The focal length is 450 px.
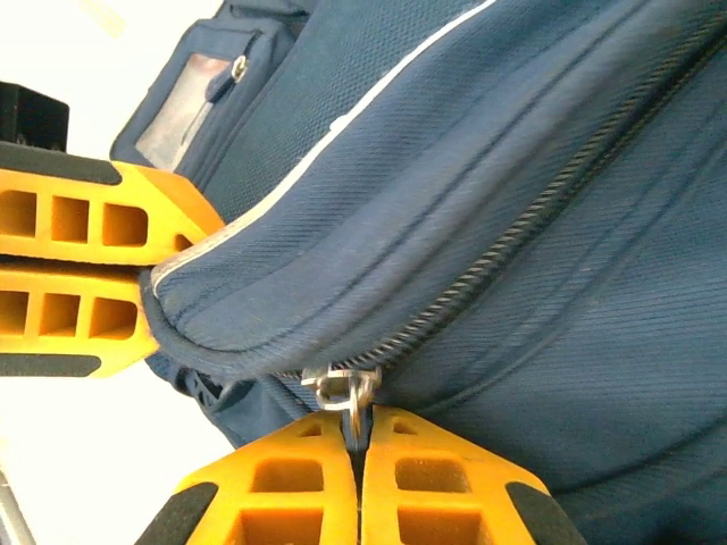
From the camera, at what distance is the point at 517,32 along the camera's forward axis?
0.09 meters

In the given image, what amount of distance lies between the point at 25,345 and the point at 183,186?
5.3cm

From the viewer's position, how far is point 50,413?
1.108 ft

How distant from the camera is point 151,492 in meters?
0.26

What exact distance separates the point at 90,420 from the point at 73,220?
265mm

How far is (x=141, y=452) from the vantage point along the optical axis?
0.894 feet

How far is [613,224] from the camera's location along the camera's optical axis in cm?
9.2

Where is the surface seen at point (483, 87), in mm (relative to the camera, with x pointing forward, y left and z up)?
(88, -24, 36)

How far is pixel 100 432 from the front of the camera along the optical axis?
300 millimetres

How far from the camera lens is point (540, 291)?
0.308 feet

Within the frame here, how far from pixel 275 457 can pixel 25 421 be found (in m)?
0.39

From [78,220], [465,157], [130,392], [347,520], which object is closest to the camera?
[347,520]

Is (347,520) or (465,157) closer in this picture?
(347,520)

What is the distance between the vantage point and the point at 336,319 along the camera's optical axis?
8.0 cm

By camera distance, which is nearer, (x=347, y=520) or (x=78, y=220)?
(x=347, y=520)

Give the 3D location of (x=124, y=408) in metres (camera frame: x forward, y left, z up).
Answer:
(0.296, 0.158, -0.092)
